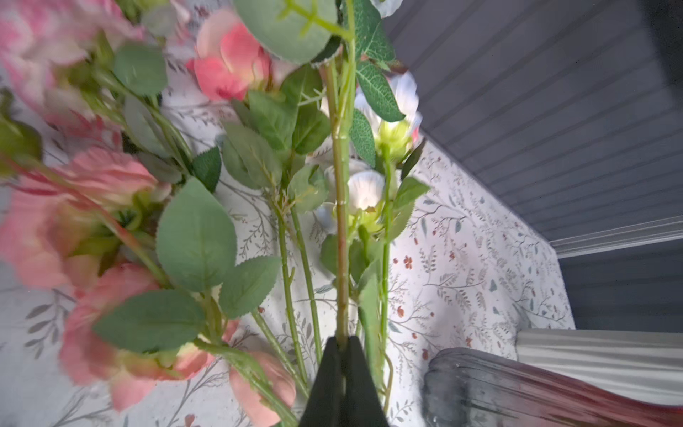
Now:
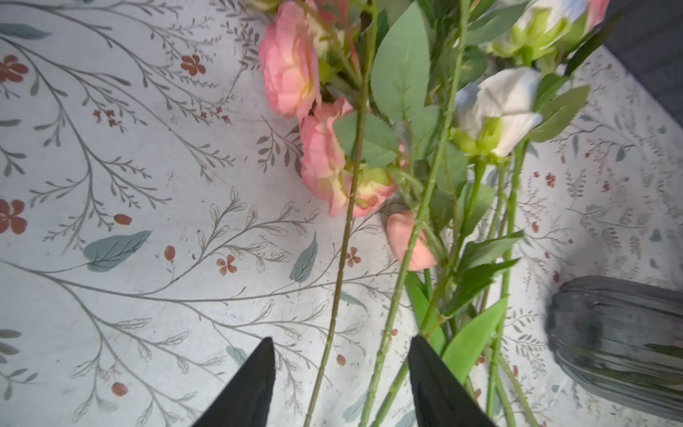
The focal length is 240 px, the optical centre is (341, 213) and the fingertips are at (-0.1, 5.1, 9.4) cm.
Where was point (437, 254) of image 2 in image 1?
[279, 411]
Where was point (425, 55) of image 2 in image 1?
[224, 221]
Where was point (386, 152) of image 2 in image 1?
[188, 328]
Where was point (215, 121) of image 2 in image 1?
out of view
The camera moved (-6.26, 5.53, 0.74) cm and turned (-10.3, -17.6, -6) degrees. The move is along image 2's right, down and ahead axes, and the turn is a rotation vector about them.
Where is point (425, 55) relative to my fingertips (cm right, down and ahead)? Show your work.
Same point in image 1: (224, 221)
Lens distortion: small, but non-square pixels can throw off triangulation
Depth by eye ≈ 13.2 cm
Right of the camera ≈ 4.6 cm
Down from the camera ≈ -8.2 cm
From the fingertips = (right, down, depth) - fingertips = (4.6, -8.2, 13.2) - (-0.1, 5.1, 9.4) = (4.7, -13.3, 3.8) cm
Between the fingers? no
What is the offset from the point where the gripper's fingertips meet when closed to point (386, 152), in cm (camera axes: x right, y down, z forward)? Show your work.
Same point in image 1: (188, 328)
Lens distortion: small
Corrected for the turn = (188, 328) rotated by (10.3, 17.6, 6) degrees = (276, 258)
Shift in x = 276 - 386 = -110 px
Pixels from centre = 276 - 341 = -65 px
Depth = (focal length * move right - pixels from centre * move ahead) / shift = (240 * (-6.26) - (-65) * 0.74) / (-110) = (-1502.4 - (-48.1)) / (-110) = -1454.3 / (-110) = 13.2 cm
Right of the camera ≈ 2.5 cm
Down from the camera ≈ -3.2 cm
From the fingertips = (right, down, depth) - fingertips = (2.5, -3.2, 13.2) - (-0.1, 5.1, 9.4) = (2.6, -8.3, 3.8) cm
Between the fingers? no
